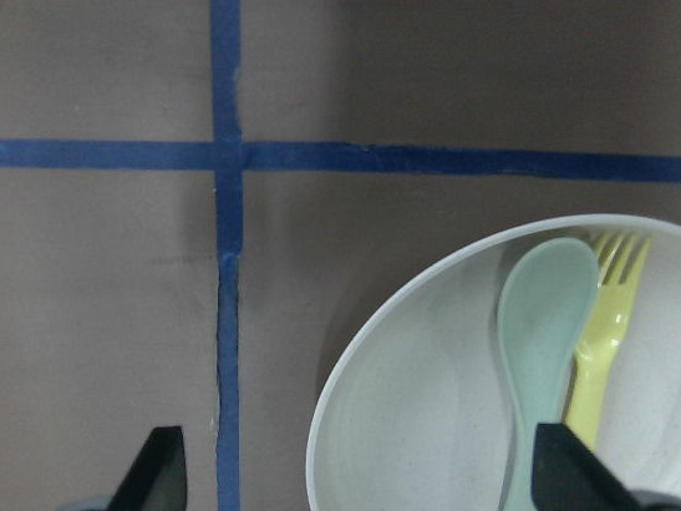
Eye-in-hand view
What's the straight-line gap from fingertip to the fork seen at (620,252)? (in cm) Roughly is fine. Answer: 13
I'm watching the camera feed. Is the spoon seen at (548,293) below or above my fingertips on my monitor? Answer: Above.
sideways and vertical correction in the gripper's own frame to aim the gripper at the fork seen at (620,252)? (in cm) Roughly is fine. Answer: 10 right, 4 up
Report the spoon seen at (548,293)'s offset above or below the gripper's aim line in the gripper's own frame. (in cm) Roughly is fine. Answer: 3 up
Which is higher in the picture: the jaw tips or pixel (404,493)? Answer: The jaw tips.
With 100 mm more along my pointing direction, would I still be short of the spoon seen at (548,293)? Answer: No.
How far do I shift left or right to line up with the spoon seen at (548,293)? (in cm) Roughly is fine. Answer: 7 right
